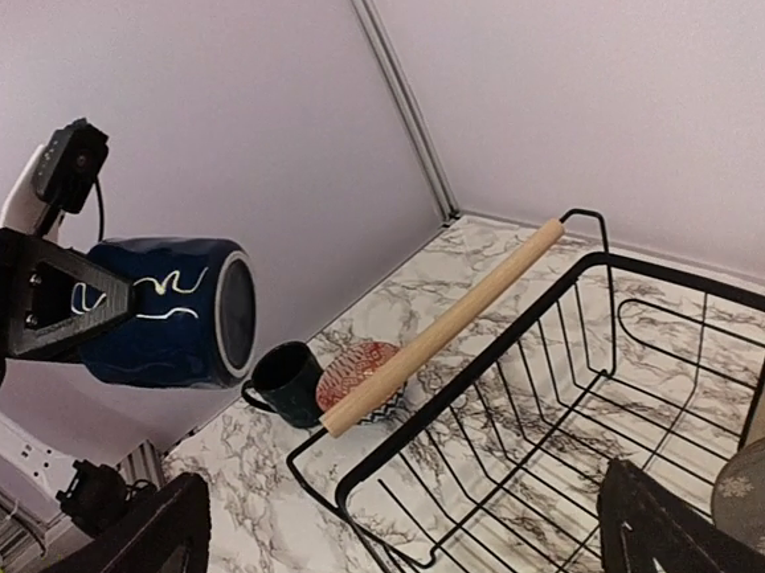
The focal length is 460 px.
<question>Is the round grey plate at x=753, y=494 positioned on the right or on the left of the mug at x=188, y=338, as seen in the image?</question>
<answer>Right.</answer>
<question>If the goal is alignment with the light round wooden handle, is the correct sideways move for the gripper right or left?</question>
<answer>Left.</answer>
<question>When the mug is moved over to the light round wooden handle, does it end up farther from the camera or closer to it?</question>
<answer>Farther.</answer>
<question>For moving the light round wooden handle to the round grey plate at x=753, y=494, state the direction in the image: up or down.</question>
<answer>Down.</answer>
